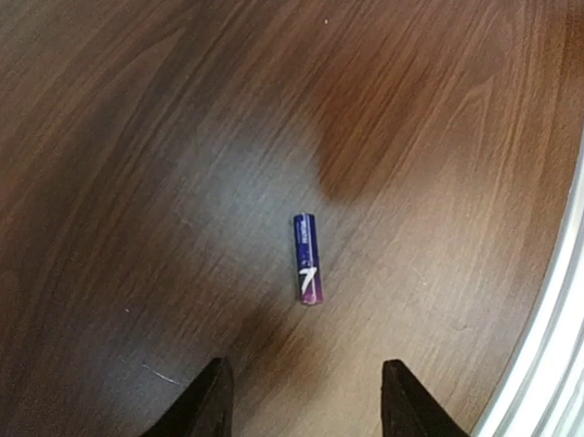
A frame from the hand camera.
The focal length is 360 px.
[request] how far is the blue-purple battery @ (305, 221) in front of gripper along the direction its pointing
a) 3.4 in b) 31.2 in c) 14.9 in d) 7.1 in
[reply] a
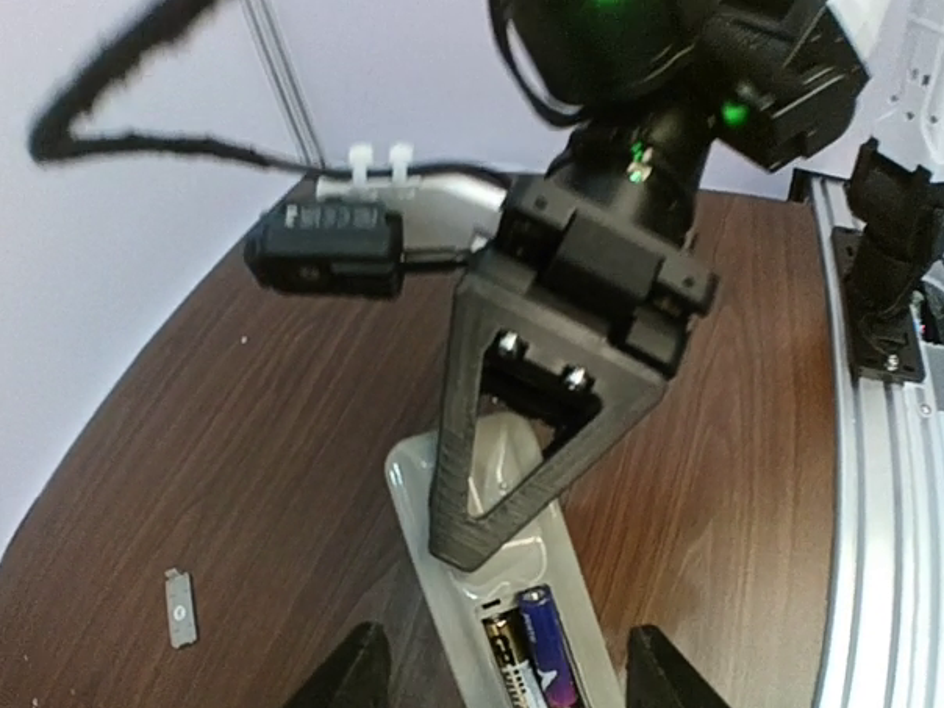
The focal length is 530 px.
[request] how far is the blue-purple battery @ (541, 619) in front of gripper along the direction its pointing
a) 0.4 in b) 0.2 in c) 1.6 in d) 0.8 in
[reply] c
